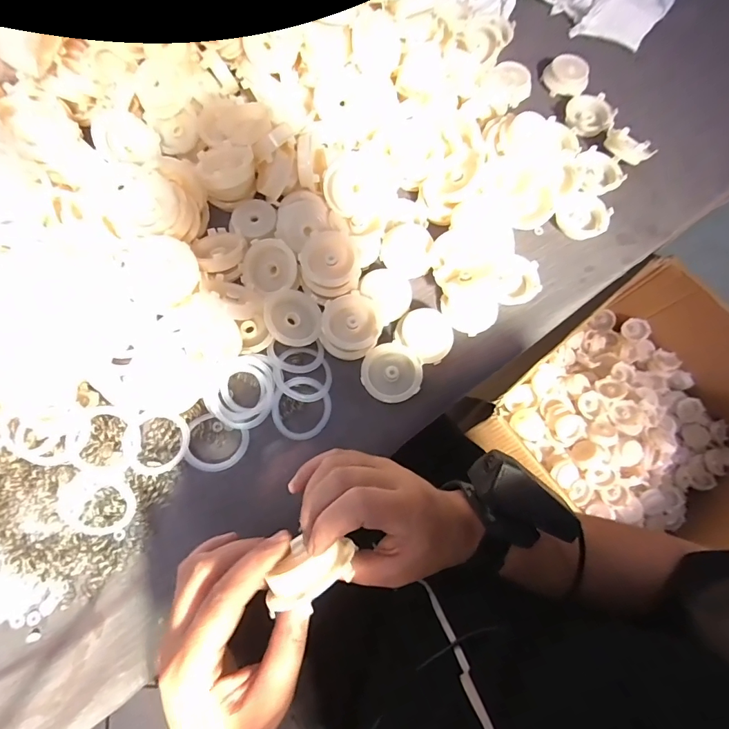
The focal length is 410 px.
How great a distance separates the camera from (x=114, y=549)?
0.34m

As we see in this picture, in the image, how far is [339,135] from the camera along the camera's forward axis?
0.44 metres

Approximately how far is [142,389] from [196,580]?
0.20m

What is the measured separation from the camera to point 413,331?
0.38 m

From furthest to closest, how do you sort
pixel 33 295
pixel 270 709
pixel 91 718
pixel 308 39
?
pixel 308 39 > pixel 33 295 > pixel 91 718 > pixel 270 709

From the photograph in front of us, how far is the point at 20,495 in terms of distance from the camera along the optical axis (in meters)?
0.33

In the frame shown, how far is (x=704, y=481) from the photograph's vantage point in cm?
85.1

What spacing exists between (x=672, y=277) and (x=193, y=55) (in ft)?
2.92

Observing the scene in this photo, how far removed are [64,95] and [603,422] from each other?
3.041 ft

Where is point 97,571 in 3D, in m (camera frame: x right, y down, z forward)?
(-0.213, 0.165, 0.330)

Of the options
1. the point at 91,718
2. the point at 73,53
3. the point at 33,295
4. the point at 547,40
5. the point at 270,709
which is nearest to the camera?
the point at 270,709

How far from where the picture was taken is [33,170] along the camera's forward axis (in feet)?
1.19

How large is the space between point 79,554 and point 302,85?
479 millimetres

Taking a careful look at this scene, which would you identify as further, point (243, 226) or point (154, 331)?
point (243, 226)

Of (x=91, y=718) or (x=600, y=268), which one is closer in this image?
(x=91, y=718)

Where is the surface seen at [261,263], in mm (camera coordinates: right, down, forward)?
(-98, -96, 392)

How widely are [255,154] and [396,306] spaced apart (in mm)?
200

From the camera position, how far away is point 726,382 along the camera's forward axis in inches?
33.06

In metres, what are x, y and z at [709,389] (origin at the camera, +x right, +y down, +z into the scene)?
(0.736, 0.054, 0.884)

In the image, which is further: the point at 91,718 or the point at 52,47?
the point at 52,47

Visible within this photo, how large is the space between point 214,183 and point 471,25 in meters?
0.37

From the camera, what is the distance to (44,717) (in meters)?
0.30

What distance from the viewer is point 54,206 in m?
0.37
